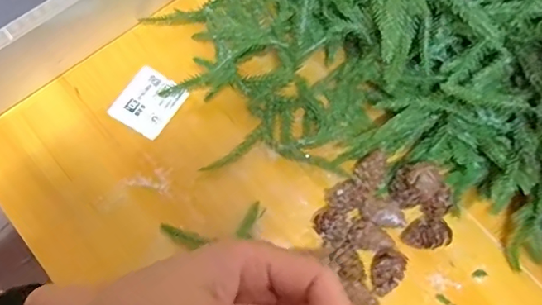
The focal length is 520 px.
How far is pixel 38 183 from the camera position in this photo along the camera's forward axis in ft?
1.293

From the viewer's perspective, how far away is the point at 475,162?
0.453 metres

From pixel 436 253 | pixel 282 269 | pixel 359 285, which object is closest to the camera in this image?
pixel 282 269

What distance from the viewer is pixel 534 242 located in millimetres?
453

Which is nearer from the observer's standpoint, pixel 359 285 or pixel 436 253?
pixel 359 285

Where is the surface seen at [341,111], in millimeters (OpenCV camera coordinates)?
(57, -34, 471)

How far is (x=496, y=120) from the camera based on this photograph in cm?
42.6

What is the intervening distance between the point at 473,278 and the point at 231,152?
0.699 ft

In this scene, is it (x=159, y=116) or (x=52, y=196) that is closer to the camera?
(x=52, y=196)

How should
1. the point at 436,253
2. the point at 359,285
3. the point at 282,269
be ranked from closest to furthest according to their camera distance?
the point at 282,269
the point at 359,285
the point at 436,253

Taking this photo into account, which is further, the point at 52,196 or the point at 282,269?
the point at 52,196

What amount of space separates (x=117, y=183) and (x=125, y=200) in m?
0.015

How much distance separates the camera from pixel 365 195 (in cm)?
41.8

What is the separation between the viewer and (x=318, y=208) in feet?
1.410

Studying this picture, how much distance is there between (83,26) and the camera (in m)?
0.434

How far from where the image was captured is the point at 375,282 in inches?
15.86

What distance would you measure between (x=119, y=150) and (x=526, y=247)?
33.6cm

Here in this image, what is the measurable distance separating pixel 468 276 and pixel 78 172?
0.320 metres

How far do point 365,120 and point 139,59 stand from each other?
0.673 ft

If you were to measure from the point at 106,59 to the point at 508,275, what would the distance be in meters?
0.377

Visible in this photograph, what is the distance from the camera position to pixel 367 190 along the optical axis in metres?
0.422

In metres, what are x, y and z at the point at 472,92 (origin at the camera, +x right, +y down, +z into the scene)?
(0.142, -0.042, 0.419)

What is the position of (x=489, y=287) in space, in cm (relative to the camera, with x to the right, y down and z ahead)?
(16.5, 10.6, 43.3)
